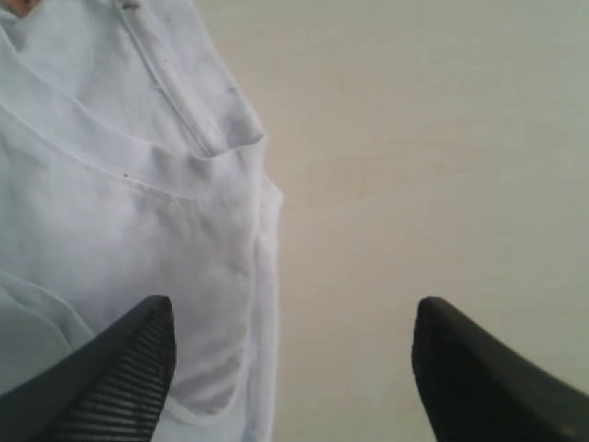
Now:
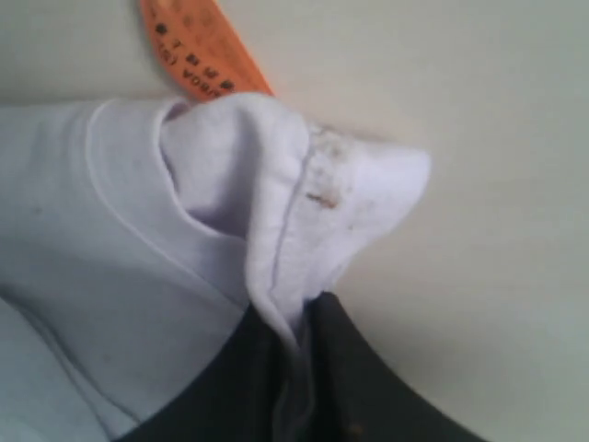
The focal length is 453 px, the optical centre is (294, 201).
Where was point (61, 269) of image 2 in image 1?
[28, 241]
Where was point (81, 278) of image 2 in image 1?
[43, 246]
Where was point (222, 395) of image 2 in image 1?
on the gripper
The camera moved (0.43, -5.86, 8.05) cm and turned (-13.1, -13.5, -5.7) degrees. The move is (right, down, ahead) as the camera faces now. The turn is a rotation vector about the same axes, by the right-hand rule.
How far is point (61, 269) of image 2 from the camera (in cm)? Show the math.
Match in image 1: (28, 241)
Lens distortion: small
Without the rotation = (28, 241) rotated by (13.1, 13.5, 5.7) degrees = (157, 118)
Shift in y = 118 - 269 = -151 px
Pixels from centre = 118 - 201 = -83 px
Depth = (focal length · move down - pixels from centre · move ahead) / shift = (453 · (-5.86) - (-83) · 8.05) / (-151) = (-2654.58 - (-668.15)) / (-151) = -1986.43 / (-151) = 13.2 cm
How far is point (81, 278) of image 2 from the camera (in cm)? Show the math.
Match in image 1: (43, 246)
Lens distortion: small
Without the rotation = (43, 246) rotated by (13.1, 13.5, 5.7) degrees = (169, 124)
Shift in y = 124 - 278 = -154 px
Pixels from centre = 124 - 201 = -77 px
Depth = (focal length · move down - pixels from centre · move ahead) / shift = (453 · (-5.86) - (-77) · 8.05) / (-154) = (-2654.58 - (-619.85)) / (-154) = -2034.73 / (-154) = 13.2 cm
